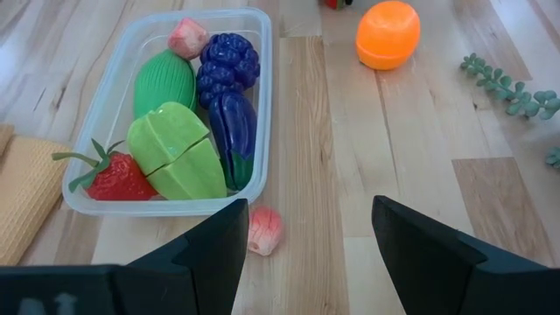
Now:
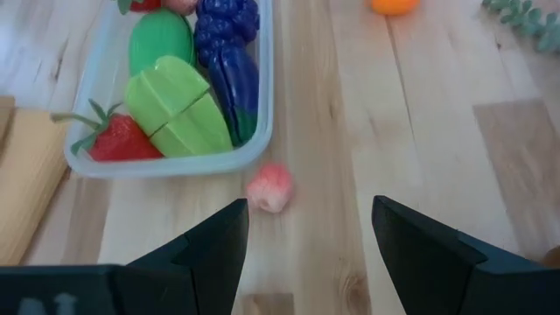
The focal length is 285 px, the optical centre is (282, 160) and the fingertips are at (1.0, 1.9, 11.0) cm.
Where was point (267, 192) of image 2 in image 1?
[258, 236]
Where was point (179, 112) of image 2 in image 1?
[178, 154]
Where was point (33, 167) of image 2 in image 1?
[25, 197]
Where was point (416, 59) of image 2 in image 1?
[401, 112]
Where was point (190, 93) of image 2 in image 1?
[190, 137]
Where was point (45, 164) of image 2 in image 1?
[38, 192]
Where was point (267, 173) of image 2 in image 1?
[259, 217]
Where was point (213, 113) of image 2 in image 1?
[210, 157]
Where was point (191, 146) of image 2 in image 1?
[187, 188]
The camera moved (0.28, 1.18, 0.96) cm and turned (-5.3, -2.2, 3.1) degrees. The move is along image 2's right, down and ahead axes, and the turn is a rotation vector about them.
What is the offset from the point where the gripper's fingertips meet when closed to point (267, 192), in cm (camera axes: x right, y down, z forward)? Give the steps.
Match in image 1: (258, 236)
Lens distortion: small
With the camera's turn undone = (258, 236) rotated by (5.3, 2.2, -3.1) degrees = (273, 209)
Shift in y = 209 - 192 = 17 px
Pixels from centre = 209 - 160 = 49 px
Depth = (focal length × move down - pixels from centre × move ahead) / shift = (285 × 1.18 - 49 × 0.96) / 17 = (336.3 - 47.04) / 17 = 289.26 / 17 = 17.0 cm
Right of the camera = (x - centre x) × depth / focal length = (267 - 282) × 17.0 / 285 = -0.9 cm
Down from the camera = (y - centre y) × depth / focal length = (192 - 160) × 17.0 / 285 = 1.9 cm
Offset = (right, down, depth) - fingertips = (-0.9, 1.9, 17.0) - (1.0, 1.9, 11.0) = (-1.9, 0.0, 6.0) cm
Would closing now pinch that exact spot? no
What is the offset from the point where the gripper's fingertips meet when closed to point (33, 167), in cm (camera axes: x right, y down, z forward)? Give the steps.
Match in image 1: (25, 197)
Lens distortion: small
With the camera's turn undone = (25, 197) rotated by (5.3, 2.2, -3.1) degrees = (48, 183)
Shift in y = 183 - 167 = 16 px
Pixels from centre = 183 - 160 = 23 px
Depth = (focal length × move down - pixels from centre × move ahead) / shift = (285 × 1.18 - 23 × 0.96) / 16 = (336.3 - 22.08) / 16 = 314.22 / 16 = 19.6 cm
Right of the camera ≈ -17.4 cm
Down from the camera ≈ 0.5 cm
Offset = (right, down, depth) - fingertips = (-17.4, 0.5, 19.6) - (1.0, 1.9, 11.0) = (-18.4, -1.4, 8.6) cm
Would closing now pinch that exact spot? no
